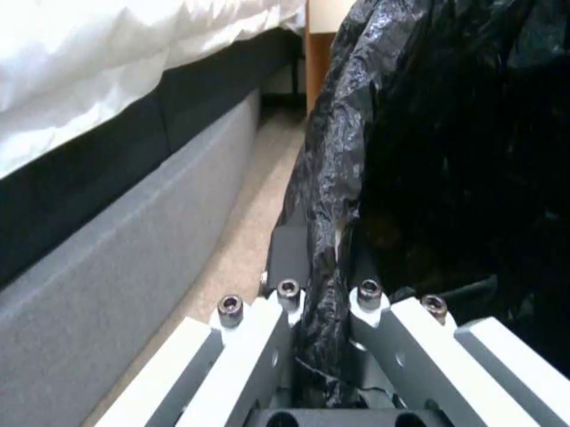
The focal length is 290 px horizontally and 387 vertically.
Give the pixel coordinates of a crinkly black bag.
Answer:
(450,148)

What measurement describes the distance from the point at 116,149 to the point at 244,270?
28.8 centimetres

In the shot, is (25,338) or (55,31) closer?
(55,31)

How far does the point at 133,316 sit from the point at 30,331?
5.41 inches

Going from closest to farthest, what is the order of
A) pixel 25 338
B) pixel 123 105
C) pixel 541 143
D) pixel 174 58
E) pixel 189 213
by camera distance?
pixel 541 143
pixel 25 338
pixel 123 105
pixel 174 58
pixel 189 213

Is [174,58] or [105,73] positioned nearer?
[105,73]

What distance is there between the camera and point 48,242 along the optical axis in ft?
1.068

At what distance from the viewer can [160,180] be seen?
18.50 inches

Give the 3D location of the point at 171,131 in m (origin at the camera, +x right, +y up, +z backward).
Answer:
(-0.203, 0.110, -0.510)

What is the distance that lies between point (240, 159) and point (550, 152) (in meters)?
0.713

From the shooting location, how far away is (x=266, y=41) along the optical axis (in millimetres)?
865

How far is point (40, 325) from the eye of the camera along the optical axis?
308 mm

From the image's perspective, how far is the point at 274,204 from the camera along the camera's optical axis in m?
0.771

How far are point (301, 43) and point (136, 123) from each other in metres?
1.001

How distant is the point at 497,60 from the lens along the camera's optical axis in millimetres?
153

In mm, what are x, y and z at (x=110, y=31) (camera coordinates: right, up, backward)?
(-188, 146, -307)

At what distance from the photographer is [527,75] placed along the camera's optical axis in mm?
155

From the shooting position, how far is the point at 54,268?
1.052ft
